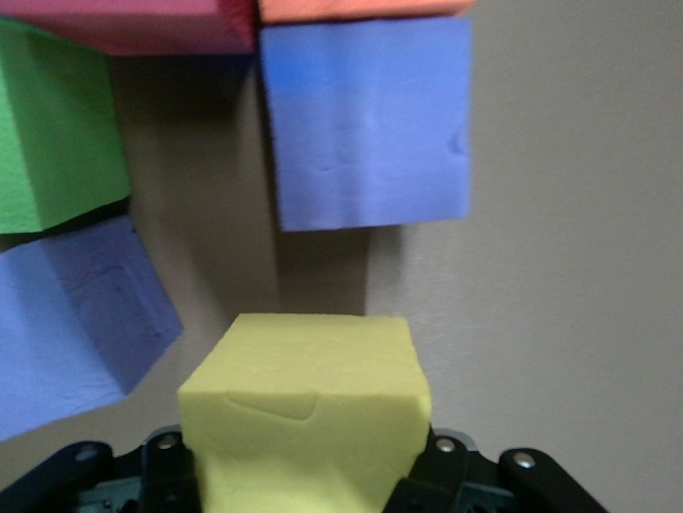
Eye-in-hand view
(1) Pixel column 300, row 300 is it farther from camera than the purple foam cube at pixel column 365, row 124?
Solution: Yes
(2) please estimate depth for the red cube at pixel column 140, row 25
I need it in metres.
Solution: 0.122 m
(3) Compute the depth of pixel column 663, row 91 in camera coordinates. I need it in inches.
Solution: 7.0 in
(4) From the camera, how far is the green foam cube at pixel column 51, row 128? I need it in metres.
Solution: 0.133 m
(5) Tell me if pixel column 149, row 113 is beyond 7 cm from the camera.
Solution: Yes
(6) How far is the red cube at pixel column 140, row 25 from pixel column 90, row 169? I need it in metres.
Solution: 0.058 m
